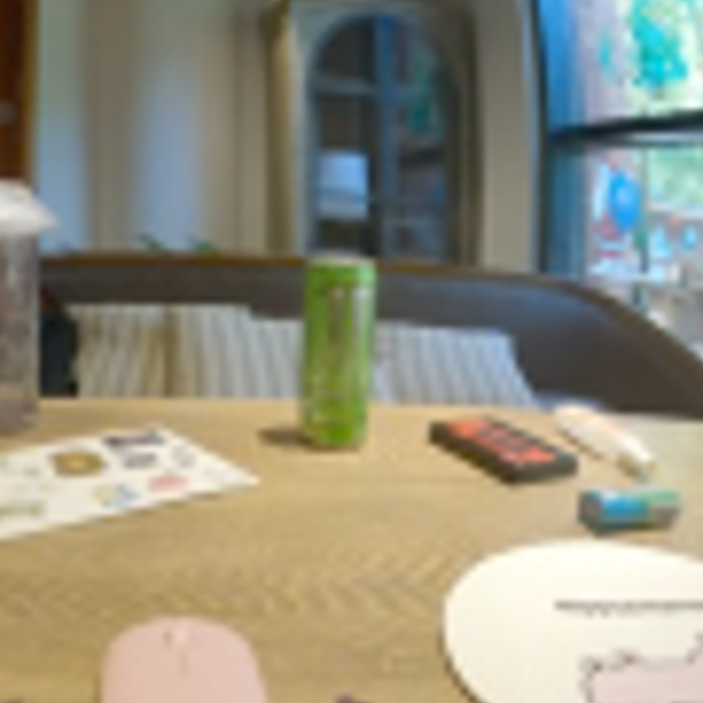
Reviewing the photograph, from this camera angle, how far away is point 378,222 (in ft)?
9.221

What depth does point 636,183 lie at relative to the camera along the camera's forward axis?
7.189 feet

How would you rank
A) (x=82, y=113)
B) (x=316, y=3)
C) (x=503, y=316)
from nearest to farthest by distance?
1. (x=503, y=316)
2. (x=316, y=3)
3. (x=82, y=113)

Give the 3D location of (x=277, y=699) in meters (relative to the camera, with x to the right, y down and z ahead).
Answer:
(-0.023, 0.132, 0.238)

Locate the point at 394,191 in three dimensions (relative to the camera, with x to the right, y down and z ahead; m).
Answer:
(0.211, -0.697, 2.943)

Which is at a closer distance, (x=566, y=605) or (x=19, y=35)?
(x=566, y=605)

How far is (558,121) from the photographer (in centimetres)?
252.9

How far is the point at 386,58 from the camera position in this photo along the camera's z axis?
2.765 meters

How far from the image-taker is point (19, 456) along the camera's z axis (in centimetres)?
47.0

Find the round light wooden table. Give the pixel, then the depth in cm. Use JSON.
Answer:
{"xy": [35, 636], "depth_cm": 25.4}

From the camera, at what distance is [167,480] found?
0.450 metres

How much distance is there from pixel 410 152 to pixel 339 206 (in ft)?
1.792

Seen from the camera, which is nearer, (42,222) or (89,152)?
(42,222)

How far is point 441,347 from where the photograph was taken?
151.7cm

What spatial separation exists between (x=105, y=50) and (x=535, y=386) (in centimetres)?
235.6

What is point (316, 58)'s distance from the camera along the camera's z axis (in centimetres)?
264.4

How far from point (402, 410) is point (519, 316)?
1059 mm

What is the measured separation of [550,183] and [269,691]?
8.544 feet
